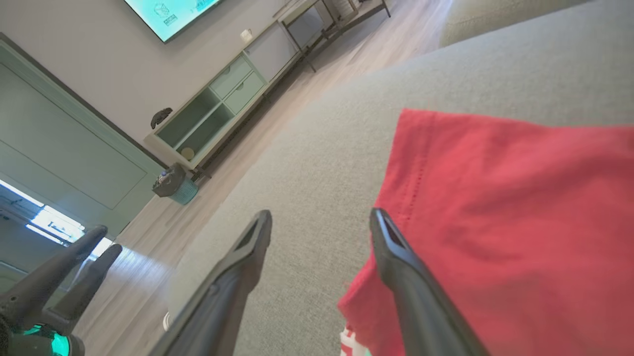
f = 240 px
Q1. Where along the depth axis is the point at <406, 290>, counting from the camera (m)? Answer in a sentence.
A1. Measured from the camera, the point at <406, 290> is 0.072 meters away.

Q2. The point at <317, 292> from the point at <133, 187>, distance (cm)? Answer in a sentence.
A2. A straight line from the point at <317, 292> to the point at <133, 187> would be 256.7 centimeters long.

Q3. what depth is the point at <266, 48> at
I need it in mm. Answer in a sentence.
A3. Along the camera's viewing axis, the point at <266, 48> is 2122 millimeters out.

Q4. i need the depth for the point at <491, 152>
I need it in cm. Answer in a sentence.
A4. The range from the camera to the point at <491, 152> is 9.9 centimeters.

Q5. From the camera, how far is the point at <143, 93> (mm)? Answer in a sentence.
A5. The estimated depth of the point at <143, 93> from the camera is 1912 millimeters.

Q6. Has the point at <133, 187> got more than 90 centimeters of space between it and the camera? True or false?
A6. true

